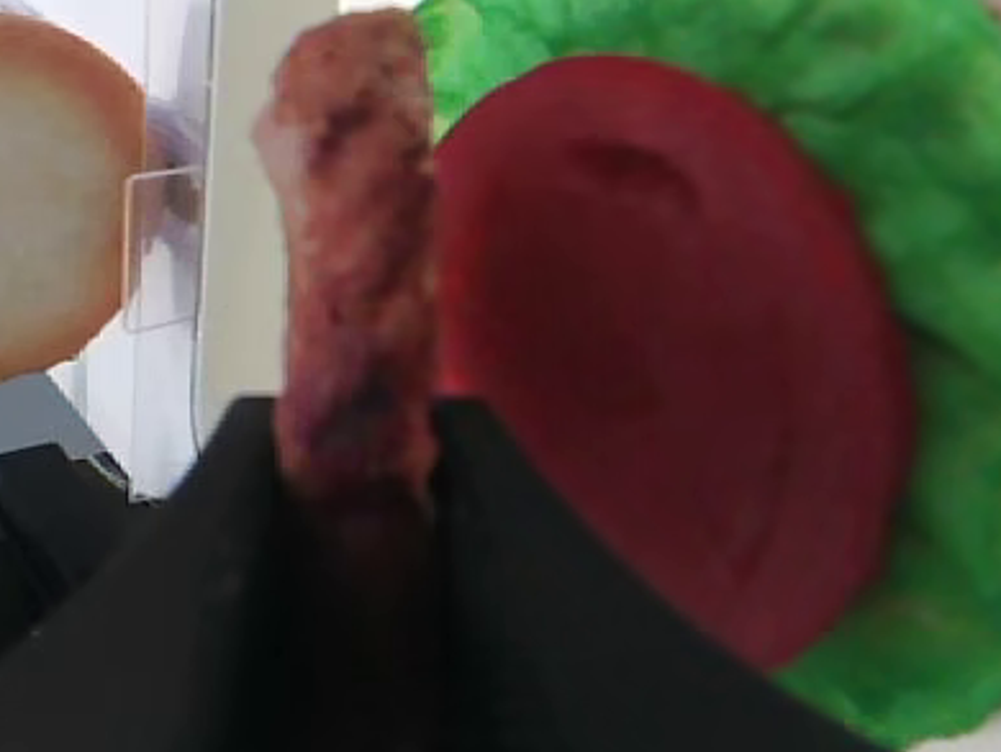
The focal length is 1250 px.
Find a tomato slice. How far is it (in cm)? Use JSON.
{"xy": [660, 340], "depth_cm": 15.0}
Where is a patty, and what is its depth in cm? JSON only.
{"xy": [352, 224], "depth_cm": 10.1}
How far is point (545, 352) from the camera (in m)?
0.168
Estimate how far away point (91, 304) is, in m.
0.321
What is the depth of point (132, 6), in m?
0.345
